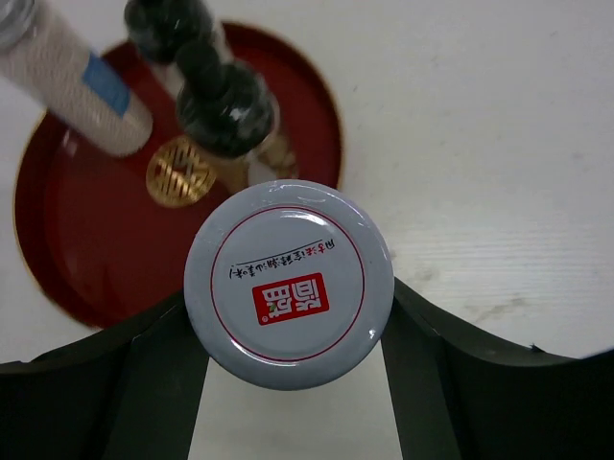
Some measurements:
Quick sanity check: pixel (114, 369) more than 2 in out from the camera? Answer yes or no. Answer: yes
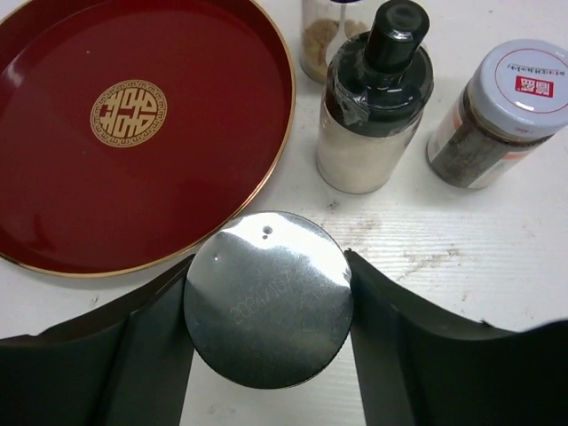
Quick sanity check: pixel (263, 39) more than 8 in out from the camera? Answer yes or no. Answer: yes
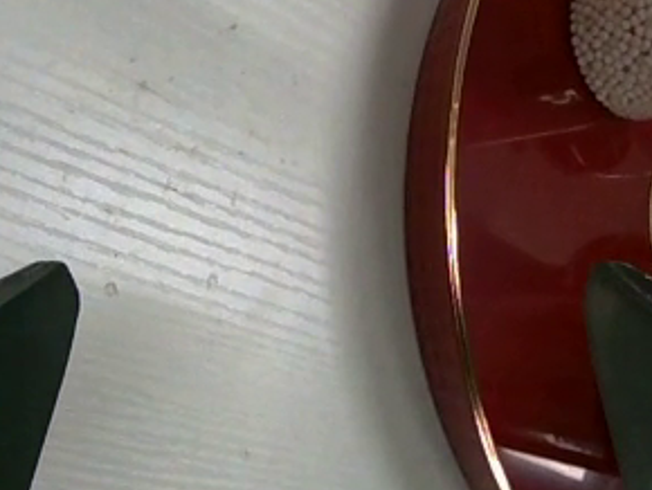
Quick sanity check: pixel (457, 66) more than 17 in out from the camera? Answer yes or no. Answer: no
